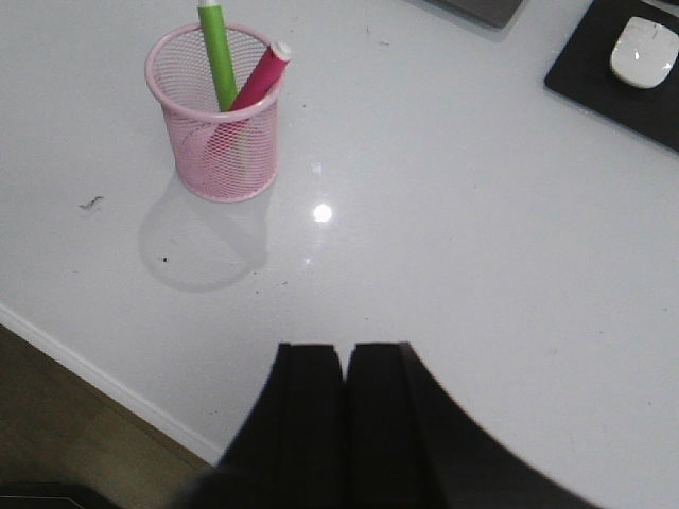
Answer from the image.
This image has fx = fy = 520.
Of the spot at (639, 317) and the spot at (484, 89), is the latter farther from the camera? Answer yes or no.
yes
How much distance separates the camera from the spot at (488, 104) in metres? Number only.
0.493
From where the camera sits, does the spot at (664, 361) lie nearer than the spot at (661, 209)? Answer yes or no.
yes
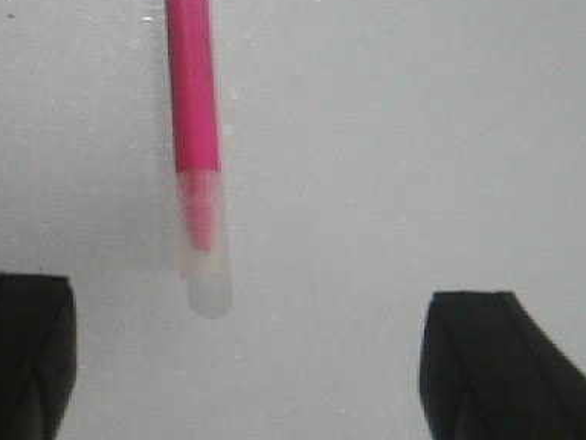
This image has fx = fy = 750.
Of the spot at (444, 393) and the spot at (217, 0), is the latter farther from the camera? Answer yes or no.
yes
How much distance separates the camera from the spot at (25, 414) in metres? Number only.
0.087
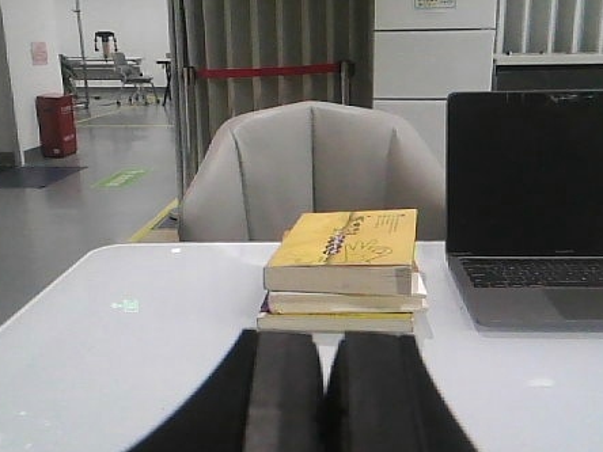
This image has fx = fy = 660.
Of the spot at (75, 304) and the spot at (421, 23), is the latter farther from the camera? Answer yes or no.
yes
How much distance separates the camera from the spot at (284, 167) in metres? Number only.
1.181
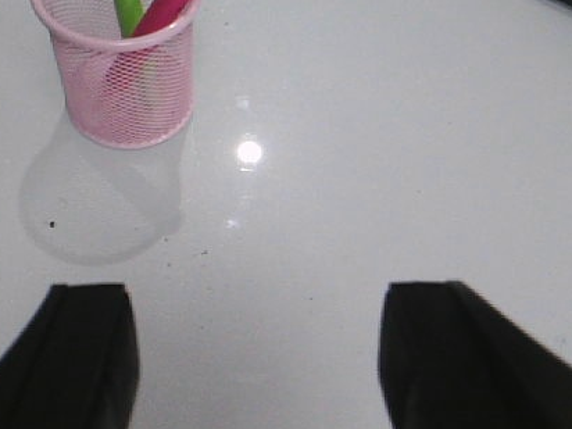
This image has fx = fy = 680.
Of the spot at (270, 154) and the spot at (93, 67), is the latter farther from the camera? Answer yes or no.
no
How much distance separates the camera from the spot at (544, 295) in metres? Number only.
0.403
